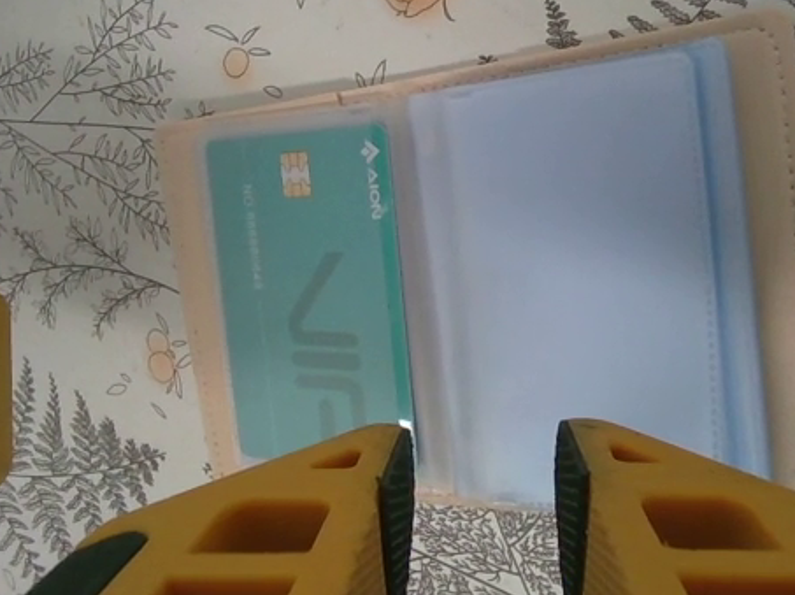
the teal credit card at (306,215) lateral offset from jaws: left: 44 millimetres
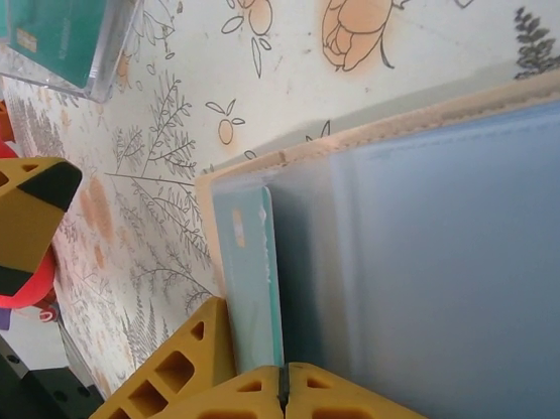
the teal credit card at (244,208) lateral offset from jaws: left: 11 millimetres
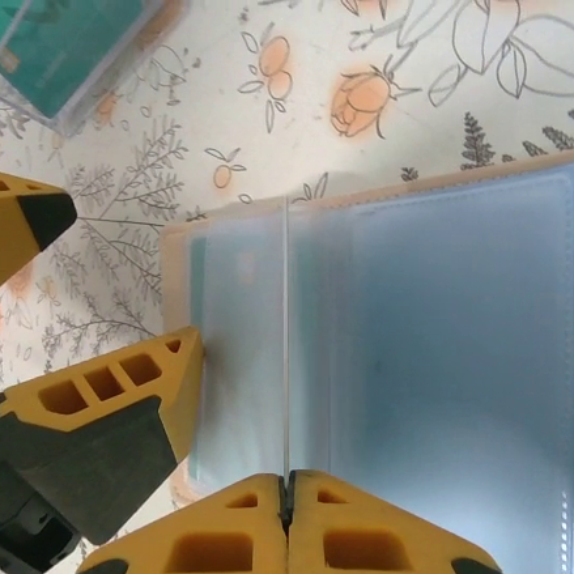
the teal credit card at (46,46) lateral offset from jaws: left: 101 millimetres
